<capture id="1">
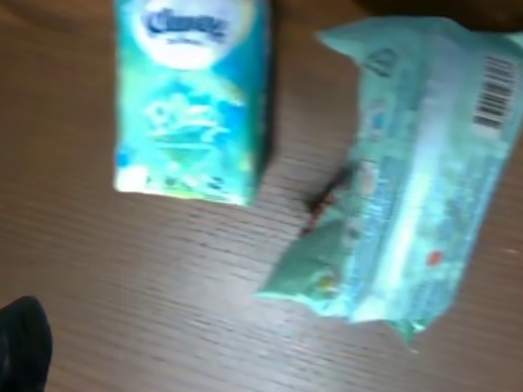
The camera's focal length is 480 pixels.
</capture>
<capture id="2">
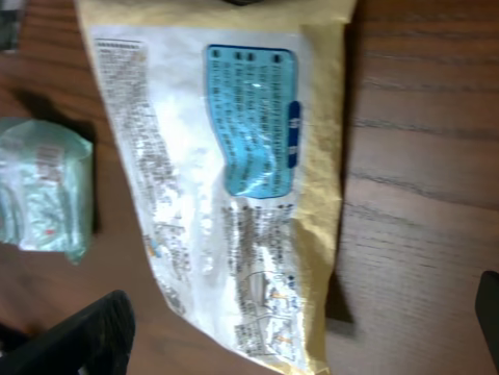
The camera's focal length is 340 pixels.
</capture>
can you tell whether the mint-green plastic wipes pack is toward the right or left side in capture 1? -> Right
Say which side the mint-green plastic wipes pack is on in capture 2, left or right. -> Left
